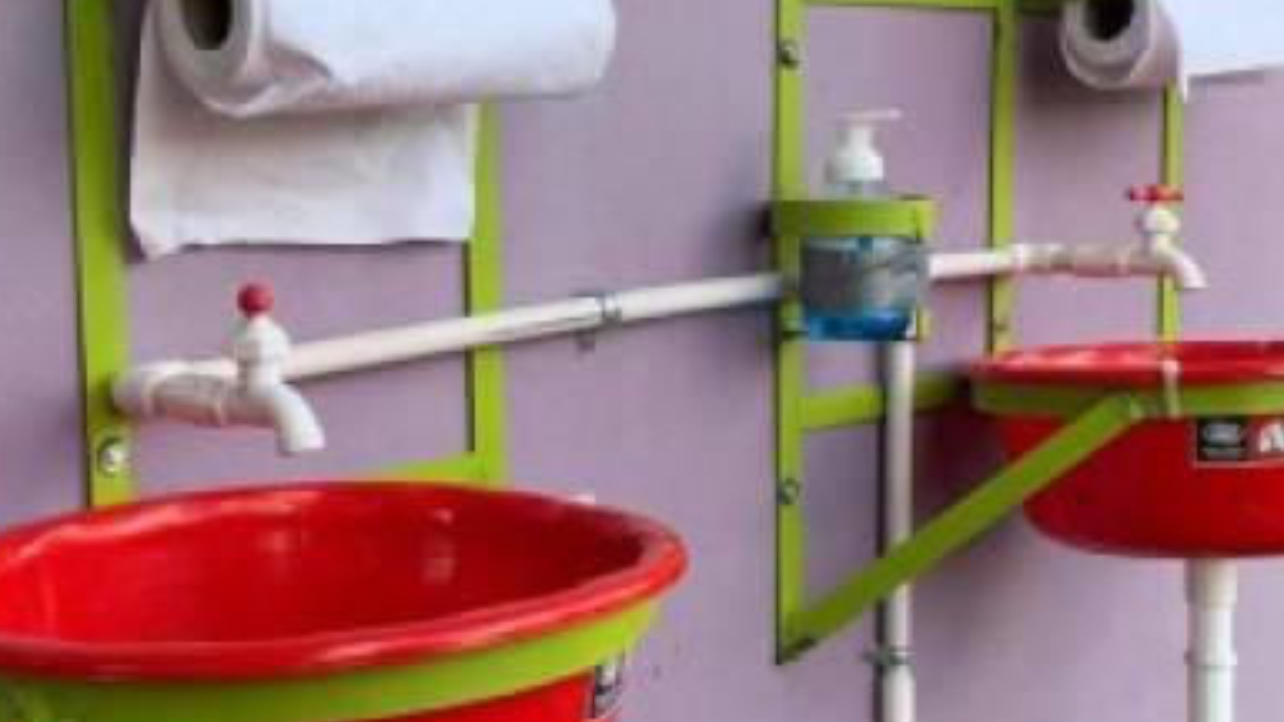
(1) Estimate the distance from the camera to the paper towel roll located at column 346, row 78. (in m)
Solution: 1.45m or so.
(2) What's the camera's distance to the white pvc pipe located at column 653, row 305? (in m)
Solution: Estimated at 1.81m.
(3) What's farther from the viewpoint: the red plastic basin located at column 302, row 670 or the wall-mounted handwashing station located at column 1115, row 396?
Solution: Farther: the wall-mounted handwashing station
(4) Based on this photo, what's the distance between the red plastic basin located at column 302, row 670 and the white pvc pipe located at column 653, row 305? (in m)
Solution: I get 0.61m.
